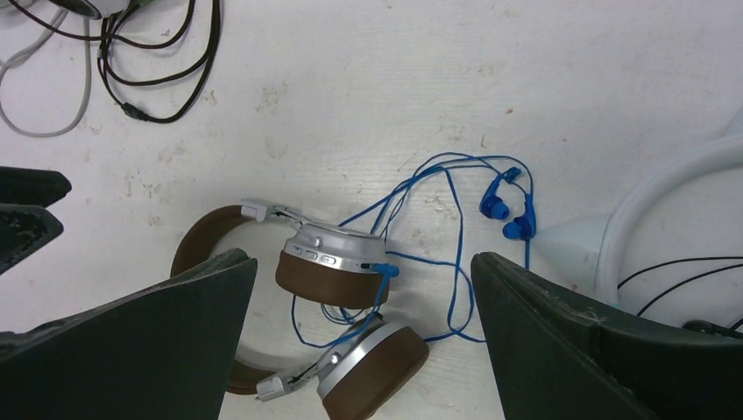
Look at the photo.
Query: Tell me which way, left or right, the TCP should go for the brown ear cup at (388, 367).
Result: right
